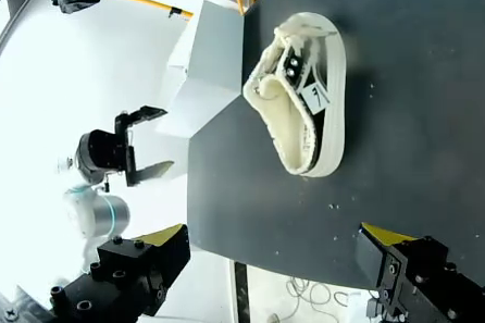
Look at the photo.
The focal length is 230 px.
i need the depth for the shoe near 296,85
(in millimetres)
About 260 mm.

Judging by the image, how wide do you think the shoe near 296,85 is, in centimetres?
Somewhere near 13.6 cm.

